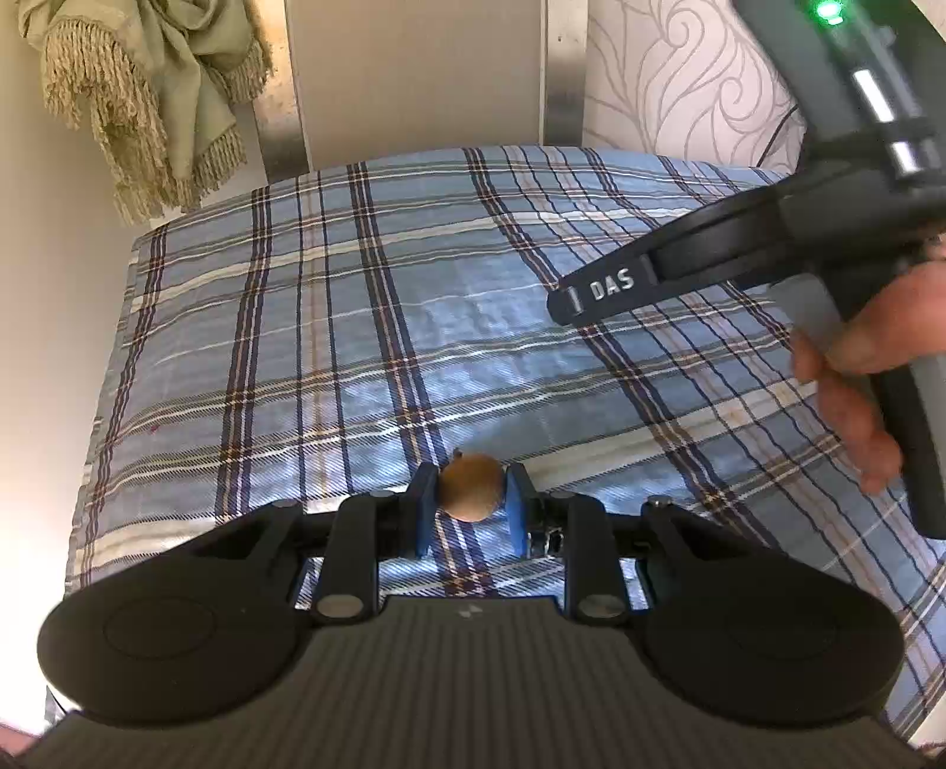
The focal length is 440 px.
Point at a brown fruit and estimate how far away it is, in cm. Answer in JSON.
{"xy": [471, 481], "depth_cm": 13.9}
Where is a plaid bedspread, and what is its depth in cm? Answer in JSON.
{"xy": [317, 335], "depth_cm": 23.9}
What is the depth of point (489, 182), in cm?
36.8
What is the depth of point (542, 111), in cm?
46.8
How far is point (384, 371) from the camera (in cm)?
21.8
